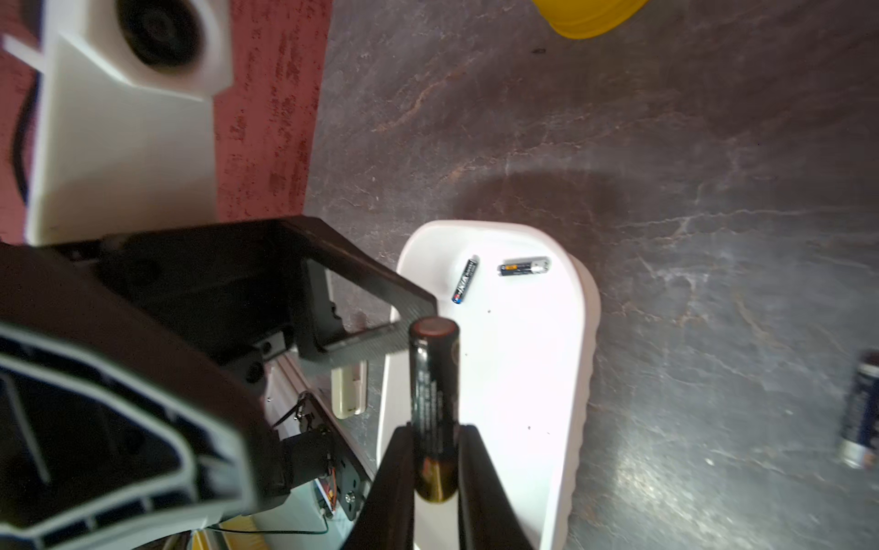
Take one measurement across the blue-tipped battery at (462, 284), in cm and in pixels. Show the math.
Real size ≈ 4.7 cm
Edge pixels: (455, 303), (475, 255)
Size in the image = √((475 - 455)² + (303 - 255)²) = 52 px
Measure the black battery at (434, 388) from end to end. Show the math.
Real size ≈ 4.7 cm
Edge pixels: (434, 317), (434, 502)
Size in the image = 502 - 317 = 185 px
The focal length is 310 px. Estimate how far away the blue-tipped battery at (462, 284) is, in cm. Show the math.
Depth = focal length · real size / size in the image = 310 · 4.7 / 52 = 28.0 cm
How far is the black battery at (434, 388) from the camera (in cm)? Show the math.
Depth = focal length · real size / size in the image = 310 · 4.7 / 185 = 7.9 cm
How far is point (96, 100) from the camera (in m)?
0.083
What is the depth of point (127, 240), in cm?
9.1
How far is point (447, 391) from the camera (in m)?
0.080
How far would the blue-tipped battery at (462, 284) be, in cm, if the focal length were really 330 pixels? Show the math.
Depth = focal length · real size / size in the image = 330 · 4.7 / 52 = 29.8 cm
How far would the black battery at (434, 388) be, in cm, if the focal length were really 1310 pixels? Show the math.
Depth = focal length · real size / size in the image = 1310 · 4.7 / 185 = 33.3 cm
